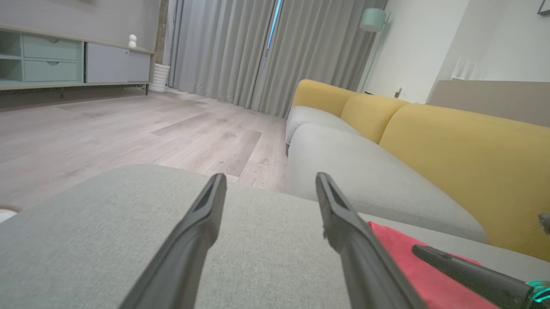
Looking at the surface at <361, 133> and the surface at <515, 240>, the camera sits closer to the surface at <515, 240>.
Comparing the surface at <276, 176> with the surface at <199, 110>, the object at greater depth is the surface at <199, 110>.
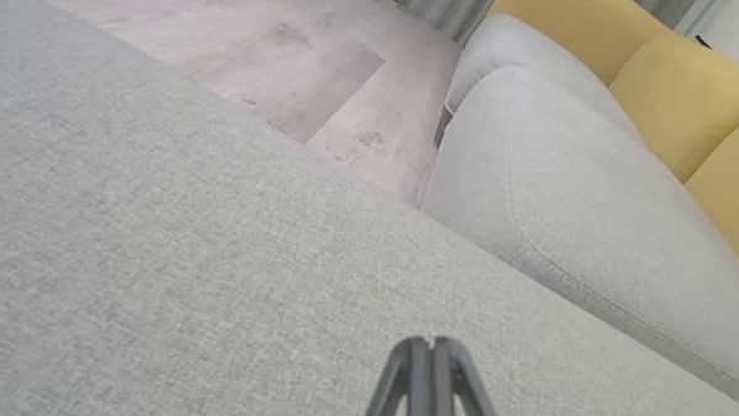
Looking at the surface at <390, 330> and the surface at <667, 366>, the camera sits closer to the surface at <390, 330>.
Comparing the surface at <648, 133> with the surface at <655, 11>, the object at greater depth is the surface at <655, 11>.
